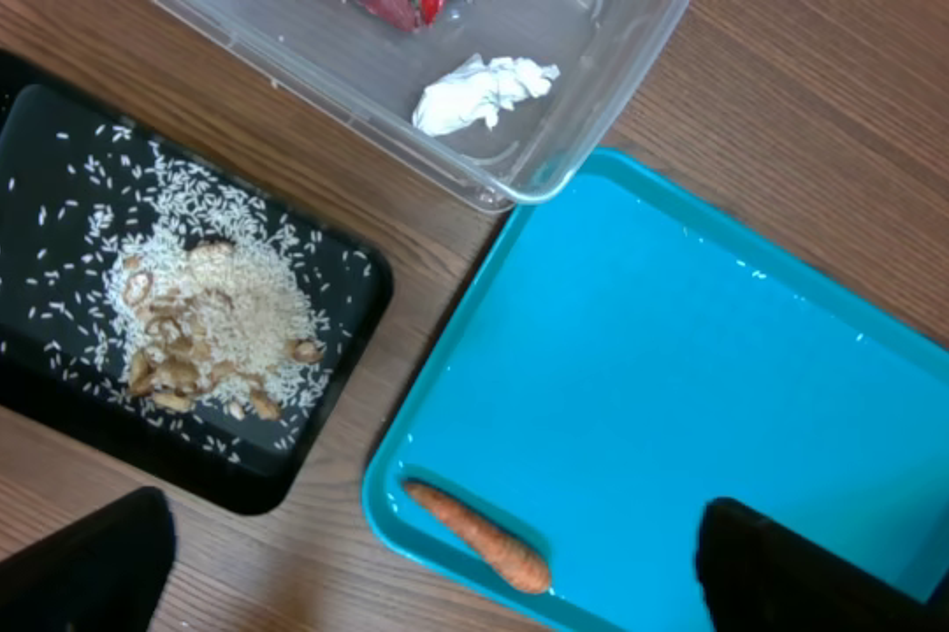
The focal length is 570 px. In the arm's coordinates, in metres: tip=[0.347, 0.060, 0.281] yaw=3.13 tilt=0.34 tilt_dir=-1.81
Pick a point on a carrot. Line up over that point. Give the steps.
Carrot: pixel (503, 552)
Going straight down, the gripper lands at: (400, 314)
Offset right in the picture ≈ 0.070 m
Offset up in the picture ≈ -0.158 m
Picture right, in the arm's axes = (cos(yaw), sin(yaw)) = (cos(3.13), sin(3.13)) = (-1.000, 0.012)
Picture up, in the arm's axes = (-sin(yaw), cos(yaw)) = (-0.012, -1.000)
Move = offset right × picture right + offset up × picture up = 0.070 × (-1.000, 0.012) + (-0.158) × (-0.012, -1.000) = (-0.068, 0.159) m
New position = tip + move = (0.347, 0.060) + (-0.068, 0.159) = (0.279, 0.219) m
Distance to move = √((-0.068)² + 0.159²) = 0.173 m
Lined up before moving (within 0.02 m)? 0.173 ≥ 0.02, so no
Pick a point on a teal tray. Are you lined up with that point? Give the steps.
Teal tray: pixel (659, 374)
Going straight down, the gripper lands at: (400, 314)
Offset right in the picture ≈ 0.179 m
Offset up in the picture ≈ -0.041 m
Picture right, in the arm's axes = (cos(yaw), sin(yaw)) = (cos(3.13), sin(3.13)) = (-1.000, 0.012)
Picture up, in the arm's axes = (-sin(yaw), cos(yaw)) = (-0.012, -1.000)
Move = offset right × picture right + offset up × picture up = 0.179 × (-1.000, 0.012) + (-0.041) × (-0.012, -1.000) = (-0.179, 0.043) m
New position = tip + move = (0.347, 0.060) + (-0.179, 0.043) = (0.168, 0.103) m
Distance to move = √((-0.179)² + 0.043²) = 0.184 m
Lined up (within 0.02 m)? 0.184 ≥ 0.02, so no
